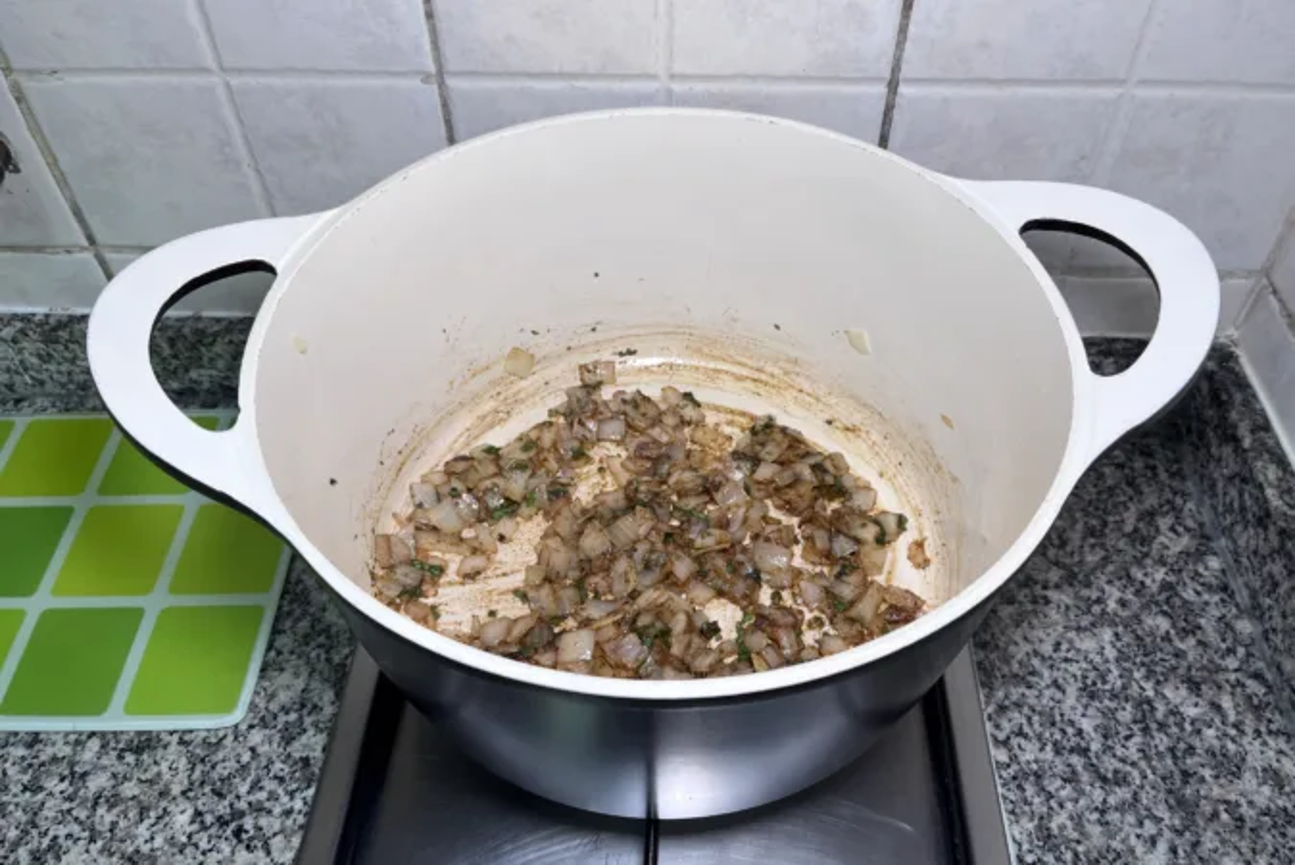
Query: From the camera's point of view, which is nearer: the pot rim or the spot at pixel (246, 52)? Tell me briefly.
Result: The pot rim is closest.
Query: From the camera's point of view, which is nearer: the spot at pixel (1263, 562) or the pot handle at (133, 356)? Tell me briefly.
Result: The pot handle at (133, 356) is closest.
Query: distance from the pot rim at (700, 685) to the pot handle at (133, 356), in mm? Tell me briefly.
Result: 198mm or so.
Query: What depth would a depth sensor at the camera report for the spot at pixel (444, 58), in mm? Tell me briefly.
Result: 501mm or so.
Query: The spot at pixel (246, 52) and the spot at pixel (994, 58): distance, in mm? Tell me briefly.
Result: approx 252mm
